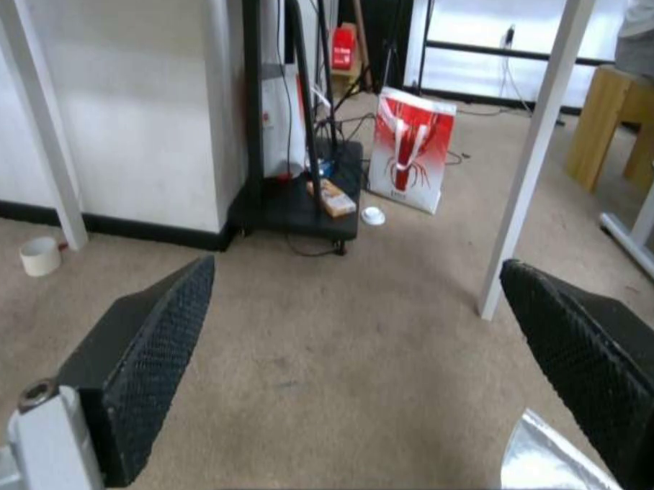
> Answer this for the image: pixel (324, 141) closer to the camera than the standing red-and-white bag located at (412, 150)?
No.
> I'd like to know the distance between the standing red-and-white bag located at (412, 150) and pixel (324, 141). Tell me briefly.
roughly 0.44 m
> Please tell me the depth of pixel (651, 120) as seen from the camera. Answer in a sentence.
The depth is 1.56 m.
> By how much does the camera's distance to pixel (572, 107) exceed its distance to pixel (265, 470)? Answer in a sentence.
That's about 2.13 m.
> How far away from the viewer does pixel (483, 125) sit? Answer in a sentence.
Pixel (483, 125) sits about 2.37 m away.
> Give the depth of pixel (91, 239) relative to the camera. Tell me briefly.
About 1.10 m from the camera.
